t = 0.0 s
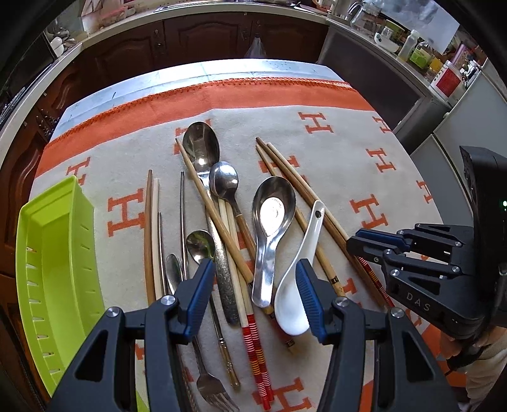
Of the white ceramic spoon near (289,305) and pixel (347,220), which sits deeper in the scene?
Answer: Pixel (347,220)
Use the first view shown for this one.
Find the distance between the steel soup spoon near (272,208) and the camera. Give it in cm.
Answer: 18.3cm
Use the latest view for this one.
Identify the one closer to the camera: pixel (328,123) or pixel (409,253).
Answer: Pixel (409,253)
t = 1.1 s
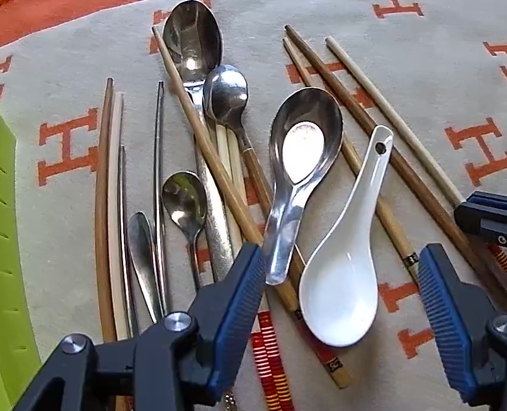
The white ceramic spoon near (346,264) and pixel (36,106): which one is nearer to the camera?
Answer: The white ceramic spoon near (346,264)
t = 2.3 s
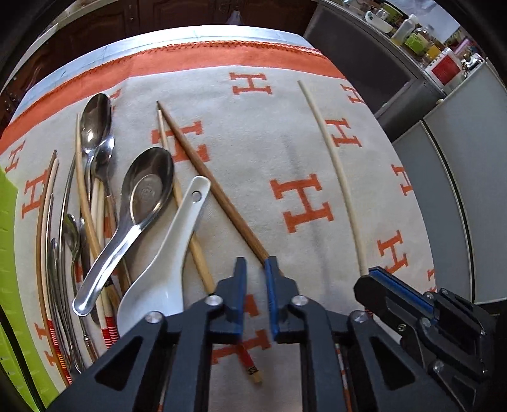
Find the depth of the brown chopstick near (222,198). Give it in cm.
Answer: 13.9cm
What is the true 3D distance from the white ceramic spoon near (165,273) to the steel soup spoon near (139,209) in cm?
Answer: 5.0cm
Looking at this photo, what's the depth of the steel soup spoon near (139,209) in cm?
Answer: 12.4cm
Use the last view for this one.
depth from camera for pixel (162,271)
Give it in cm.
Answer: 11.1cm
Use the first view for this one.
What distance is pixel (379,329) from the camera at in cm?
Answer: 6.0cm
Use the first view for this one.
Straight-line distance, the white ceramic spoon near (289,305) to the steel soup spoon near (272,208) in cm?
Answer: 8.8cm
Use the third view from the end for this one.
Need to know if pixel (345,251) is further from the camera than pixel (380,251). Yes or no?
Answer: Yes
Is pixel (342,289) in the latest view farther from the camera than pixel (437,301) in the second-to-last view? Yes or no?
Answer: Yes
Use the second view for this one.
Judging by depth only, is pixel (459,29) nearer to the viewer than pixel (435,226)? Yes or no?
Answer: No
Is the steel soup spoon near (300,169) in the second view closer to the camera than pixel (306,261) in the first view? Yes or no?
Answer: No
